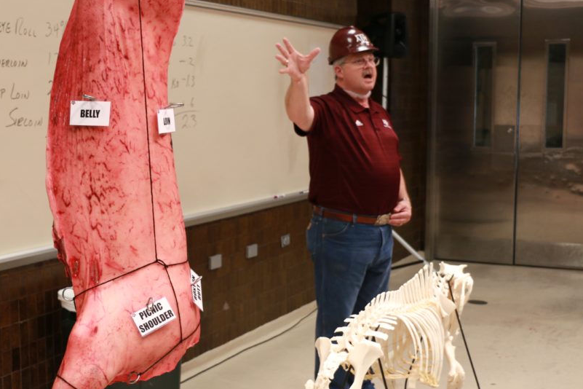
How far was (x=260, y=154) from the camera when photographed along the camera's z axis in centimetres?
500

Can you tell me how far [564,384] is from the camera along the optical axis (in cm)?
425

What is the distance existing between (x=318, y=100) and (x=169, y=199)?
2320mm

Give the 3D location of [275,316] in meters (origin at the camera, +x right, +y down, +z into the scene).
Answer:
(-0.11, 0.83, 5.29)

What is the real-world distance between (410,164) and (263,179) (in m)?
2.67

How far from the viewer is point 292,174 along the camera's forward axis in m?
5.41

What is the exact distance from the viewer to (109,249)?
1.06 m

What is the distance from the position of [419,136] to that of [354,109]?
4.26m

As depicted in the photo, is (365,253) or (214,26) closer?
(365,253)

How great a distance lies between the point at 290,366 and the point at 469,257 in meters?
3.46

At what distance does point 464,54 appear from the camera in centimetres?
737

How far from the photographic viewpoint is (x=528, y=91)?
716 centimetres

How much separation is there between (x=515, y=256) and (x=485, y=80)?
1.68 m

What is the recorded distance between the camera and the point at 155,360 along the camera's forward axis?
109 cm

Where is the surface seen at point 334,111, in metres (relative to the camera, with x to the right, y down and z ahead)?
(0.19, -0.36, 3.41)

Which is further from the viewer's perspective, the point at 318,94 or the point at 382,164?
the point at 318,94

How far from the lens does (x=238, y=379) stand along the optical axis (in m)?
4.37

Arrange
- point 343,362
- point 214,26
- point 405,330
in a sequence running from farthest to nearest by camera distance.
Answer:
point 214,26 > point 405,330 > point 343,362

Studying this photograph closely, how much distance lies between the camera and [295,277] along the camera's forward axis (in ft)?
18.2

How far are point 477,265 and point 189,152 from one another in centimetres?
395

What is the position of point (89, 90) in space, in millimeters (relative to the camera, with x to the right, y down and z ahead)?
(-270, -139, 1043)

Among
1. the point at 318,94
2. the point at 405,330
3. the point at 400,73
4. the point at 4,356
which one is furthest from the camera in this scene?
the point at 400,73
